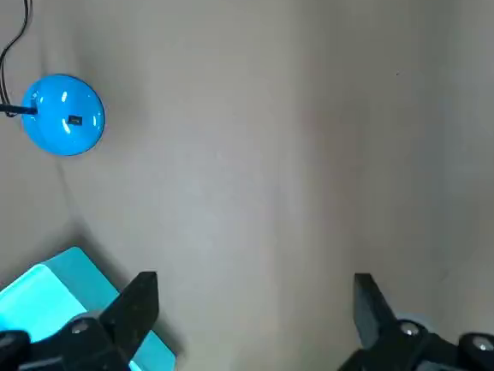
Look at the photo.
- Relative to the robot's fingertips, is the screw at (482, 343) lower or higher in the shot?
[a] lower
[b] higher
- a
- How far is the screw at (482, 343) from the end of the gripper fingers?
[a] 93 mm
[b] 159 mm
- a
